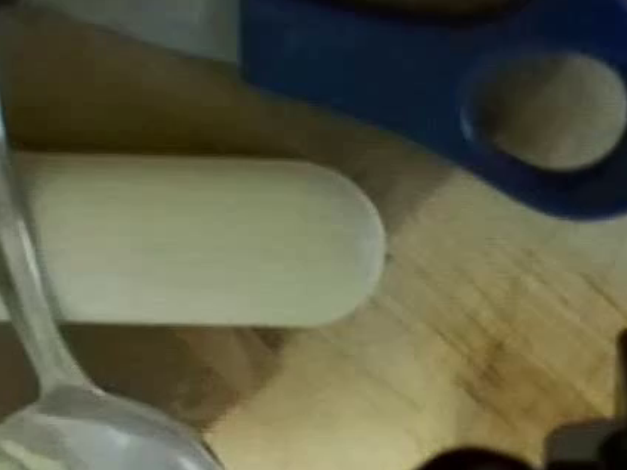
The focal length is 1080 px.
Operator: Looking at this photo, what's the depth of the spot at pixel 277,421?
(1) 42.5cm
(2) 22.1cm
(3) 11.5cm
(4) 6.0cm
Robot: 2
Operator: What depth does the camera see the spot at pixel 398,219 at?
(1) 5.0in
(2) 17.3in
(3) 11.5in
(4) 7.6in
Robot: 4
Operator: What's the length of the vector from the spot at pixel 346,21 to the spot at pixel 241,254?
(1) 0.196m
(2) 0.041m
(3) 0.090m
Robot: 2
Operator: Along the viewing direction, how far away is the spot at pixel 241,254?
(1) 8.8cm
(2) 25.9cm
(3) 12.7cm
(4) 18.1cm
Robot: 4
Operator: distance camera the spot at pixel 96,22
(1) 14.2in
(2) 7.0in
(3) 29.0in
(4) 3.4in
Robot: 2
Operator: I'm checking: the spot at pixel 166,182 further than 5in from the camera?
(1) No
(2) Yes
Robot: 2
